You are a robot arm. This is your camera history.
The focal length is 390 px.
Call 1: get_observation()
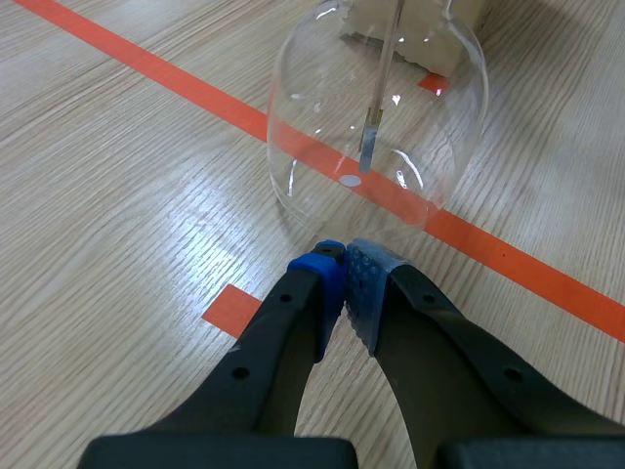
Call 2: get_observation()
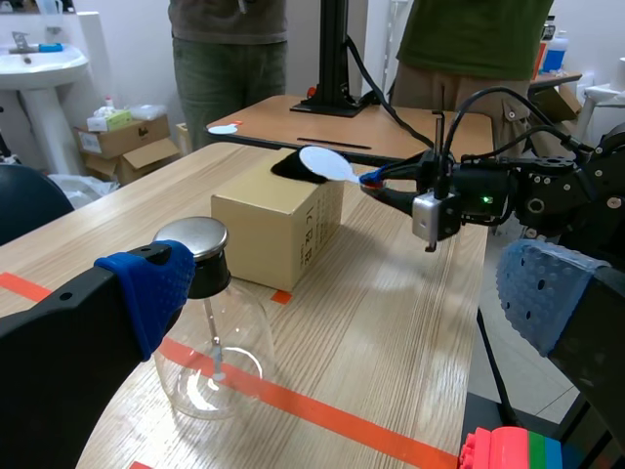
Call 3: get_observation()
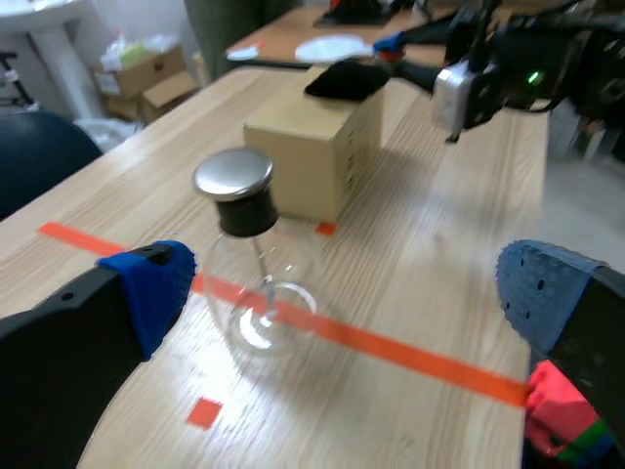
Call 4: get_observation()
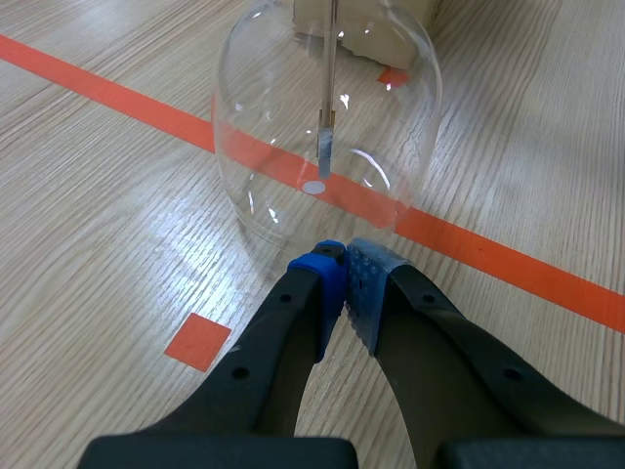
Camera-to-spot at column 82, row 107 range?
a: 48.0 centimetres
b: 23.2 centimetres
b
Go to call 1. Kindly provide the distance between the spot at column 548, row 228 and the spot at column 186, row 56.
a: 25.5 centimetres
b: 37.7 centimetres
a
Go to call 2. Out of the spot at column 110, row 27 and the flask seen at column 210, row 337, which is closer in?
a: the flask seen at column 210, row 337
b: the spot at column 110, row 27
a
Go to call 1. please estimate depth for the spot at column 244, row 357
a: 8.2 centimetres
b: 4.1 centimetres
a
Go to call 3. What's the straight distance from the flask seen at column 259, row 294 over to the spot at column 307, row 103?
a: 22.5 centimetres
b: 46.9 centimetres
a
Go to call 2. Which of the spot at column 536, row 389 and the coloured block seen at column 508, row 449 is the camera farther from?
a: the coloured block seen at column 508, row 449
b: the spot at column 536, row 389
b
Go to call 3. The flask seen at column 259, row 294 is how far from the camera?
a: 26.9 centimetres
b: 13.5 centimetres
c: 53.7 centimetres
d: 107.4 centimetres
a
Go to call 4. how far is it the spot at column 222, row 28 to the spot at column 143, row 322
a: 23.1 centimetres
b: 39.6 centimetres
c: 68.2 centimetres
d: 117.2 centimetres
a
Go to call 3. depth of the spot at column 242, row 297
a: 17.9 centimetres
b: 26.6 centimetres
b
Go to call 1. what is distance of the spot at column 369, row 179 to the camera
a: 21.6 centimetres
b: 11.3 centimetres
a
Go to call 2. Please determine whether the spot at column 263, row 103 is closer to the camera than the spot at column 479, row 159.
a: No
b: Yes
a
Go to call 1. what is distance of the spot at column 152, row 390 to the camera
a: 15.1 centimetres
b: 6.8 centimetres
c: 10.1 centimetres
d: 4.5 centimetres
a
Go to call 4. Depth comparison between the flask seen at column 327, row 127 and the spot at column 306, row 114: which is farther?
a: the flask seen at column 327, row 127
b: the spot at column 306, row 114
b
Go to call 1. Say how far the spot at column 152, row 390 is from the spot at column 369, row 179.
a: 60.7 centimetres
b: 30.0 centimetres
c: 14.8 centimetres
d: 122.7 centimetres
c
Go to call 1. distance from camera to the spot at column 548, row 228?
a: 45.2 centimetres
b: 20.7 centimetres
b
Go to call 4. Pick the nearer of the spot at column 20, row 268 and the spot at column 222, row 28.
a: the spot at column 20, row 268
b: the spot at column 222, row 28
a
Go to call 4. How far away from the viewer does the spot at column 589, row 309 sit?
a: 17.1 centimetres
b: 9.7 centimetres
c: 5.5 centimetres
a
